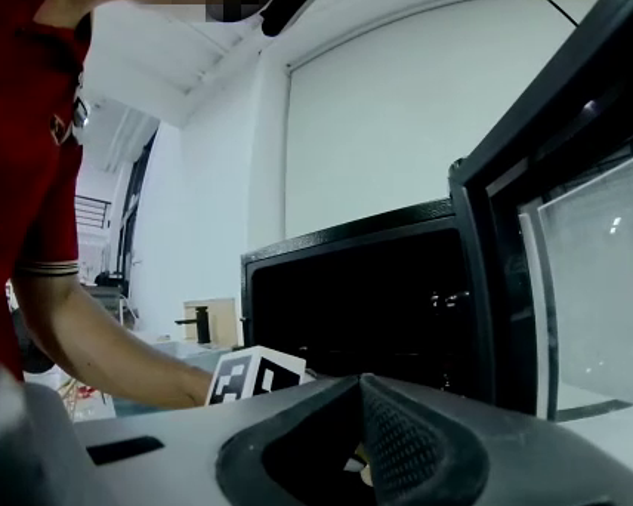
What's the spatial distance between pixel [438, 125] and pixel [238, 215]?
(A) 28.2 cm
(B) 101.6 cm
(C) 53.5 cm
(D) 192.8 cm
(B)
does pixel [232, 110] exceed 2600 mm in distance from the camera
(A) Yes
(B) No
(B)
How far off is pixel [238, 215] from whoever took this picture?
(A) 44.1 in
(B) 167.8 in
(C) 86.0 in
(A)
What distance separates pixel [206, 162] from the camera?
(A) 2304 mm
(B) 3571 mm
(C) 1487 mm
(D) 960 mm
(C)
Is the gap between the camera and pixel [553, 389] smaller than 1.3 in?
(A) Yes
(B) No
(B)
